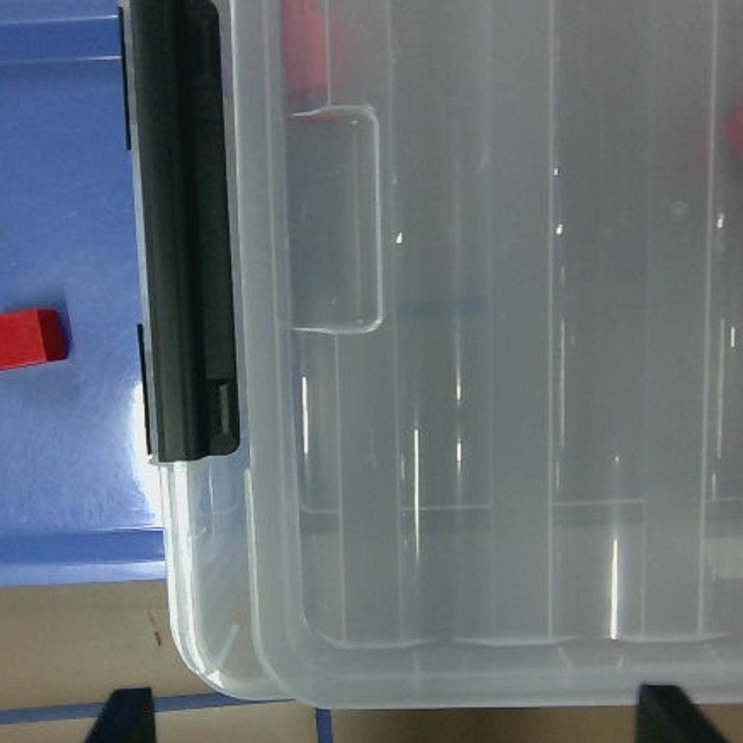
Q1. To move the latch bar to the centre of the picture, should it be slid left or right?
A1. right

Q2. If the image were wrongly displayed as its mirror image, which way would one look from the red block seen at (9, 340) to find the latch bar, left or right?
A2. left

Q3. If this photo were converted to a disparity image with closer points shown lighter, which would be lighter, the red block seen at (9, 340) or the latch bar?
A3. the latch bar

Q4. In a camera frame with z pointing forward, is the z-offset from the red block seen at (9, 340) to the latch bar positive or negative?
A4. negative

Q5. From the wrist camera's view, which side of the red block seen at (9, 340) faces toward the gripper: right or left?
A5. right

